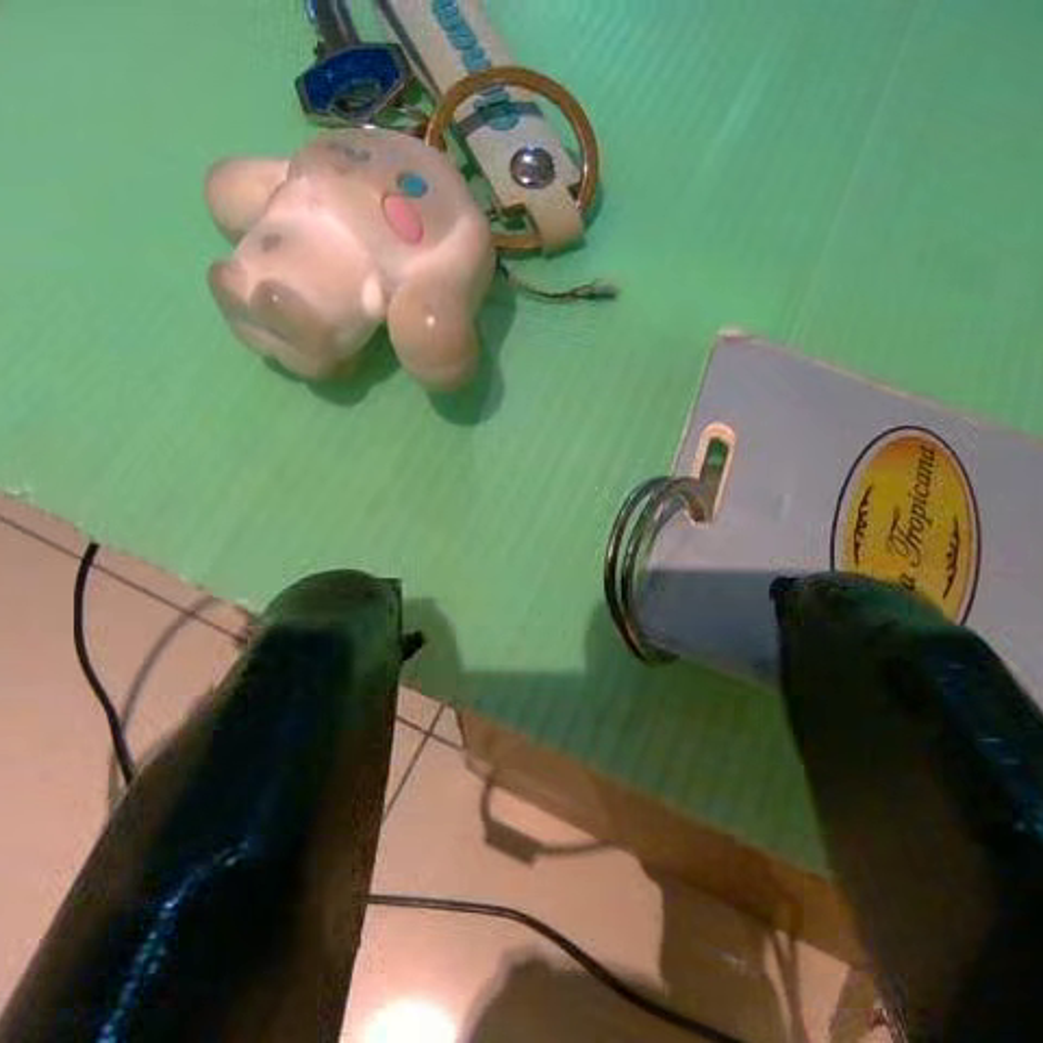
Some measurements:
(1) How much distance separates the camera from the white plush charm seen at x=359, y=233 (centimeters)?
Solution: It's 12.2 cm away.
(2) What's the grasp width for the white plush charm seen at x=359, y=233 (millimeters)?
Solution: Just about 36 mm.
